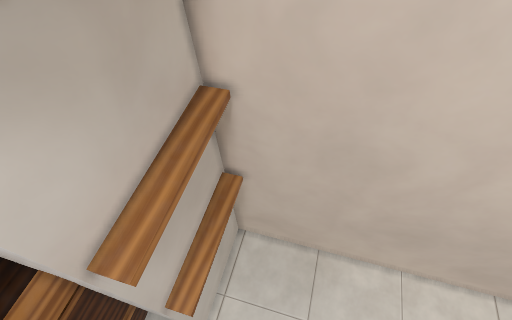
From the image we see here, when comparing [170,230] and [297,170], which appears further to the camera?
[297,170]

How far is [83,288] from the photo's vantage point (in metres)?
1.02

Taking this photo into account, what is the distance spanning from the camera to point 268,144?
1042mm

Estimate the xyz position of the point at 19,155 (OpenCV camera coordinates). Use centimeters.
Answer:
(-32.6, -0.6, 37.7)

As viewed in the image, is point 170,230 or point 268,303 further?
point 268,303

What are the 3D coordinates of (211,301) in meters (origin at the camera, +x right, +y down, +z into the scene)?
(-0.255, 0.811, 1.567)

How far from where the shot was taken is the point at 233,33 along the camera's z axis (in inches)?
28.05

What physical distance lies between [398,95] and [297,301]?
1332 mm

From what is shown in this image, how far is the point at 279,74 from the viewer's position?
30.47 inches

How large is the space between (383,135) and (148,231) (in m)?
0.71

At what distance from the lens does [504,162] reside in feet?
2.62

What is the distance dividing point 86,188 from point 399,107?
772 mm

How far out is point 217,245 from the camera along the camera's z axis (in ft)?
3.53

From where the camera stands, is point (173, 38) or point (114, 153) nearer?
point (114, 153)

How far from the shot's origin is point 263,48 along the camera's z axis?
2.371 feet

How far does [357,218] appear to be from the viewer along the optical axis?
1302 millimetres

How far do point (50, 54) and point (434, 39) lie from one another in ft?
2.35

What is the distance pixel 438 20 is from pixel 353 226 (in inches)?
40.72

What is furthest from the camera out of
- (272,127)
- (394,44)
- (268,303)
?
(268,303)

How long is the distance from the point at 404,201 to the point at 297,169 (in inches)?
17.34

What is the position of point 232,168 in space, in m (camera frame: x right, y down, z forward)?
(-0.108, 0.039, 1.259)

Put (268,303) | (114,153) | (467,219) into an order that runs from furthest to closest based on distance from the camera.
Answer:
(268,303)
(467,219)
(114,153)

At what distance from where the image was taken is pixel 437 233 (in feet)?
3.96
